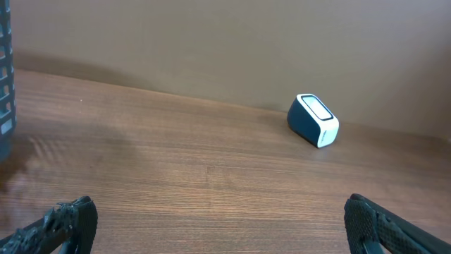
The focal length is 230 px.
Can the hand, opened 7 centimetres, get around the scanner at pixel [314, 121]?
nope

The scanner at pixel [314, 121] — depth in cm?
52.7 centimetres

